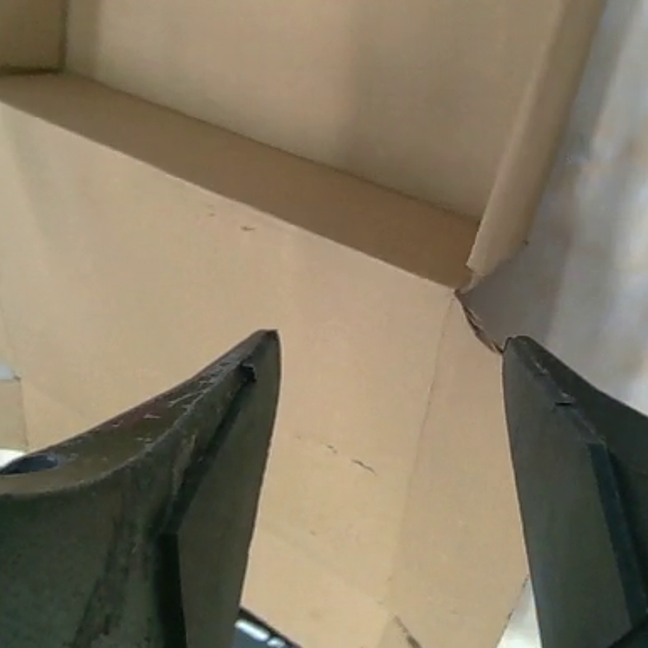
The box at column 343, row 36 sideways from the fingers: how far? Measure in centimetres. 1.9 cm left or so.
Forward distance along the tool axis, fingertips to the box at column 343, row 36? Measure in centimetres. About 16.3 cm, forward only.
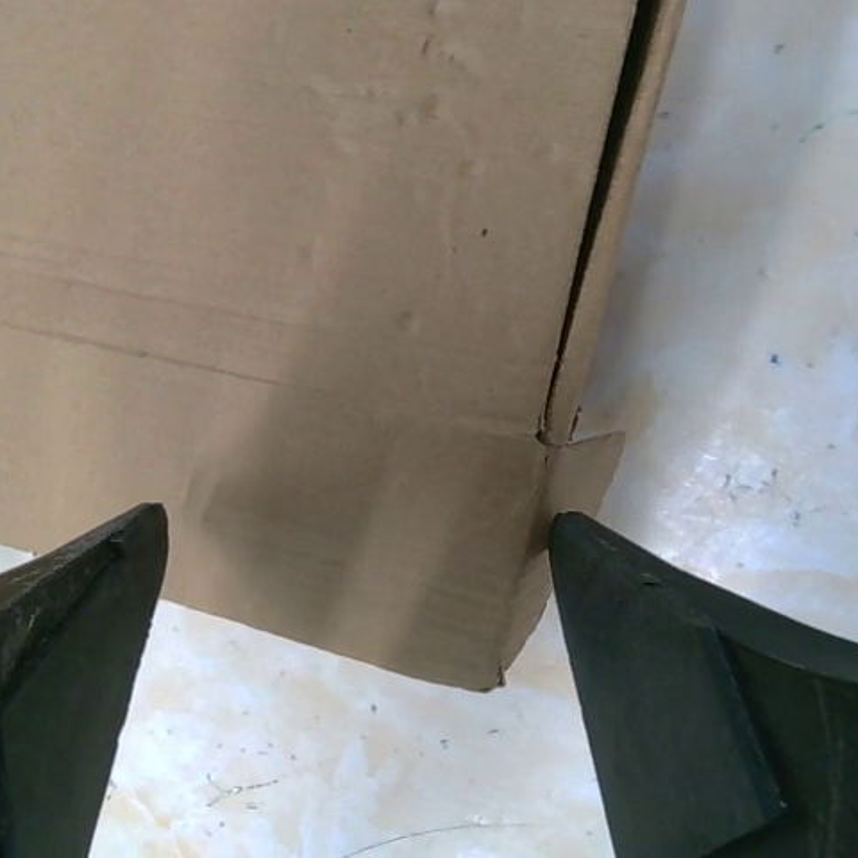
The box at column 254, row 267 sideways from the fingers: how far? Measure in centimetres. 2.0 cm left or so.
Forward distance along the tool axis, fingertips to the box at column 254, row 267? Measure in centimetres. About 4.0 cm, forward only.
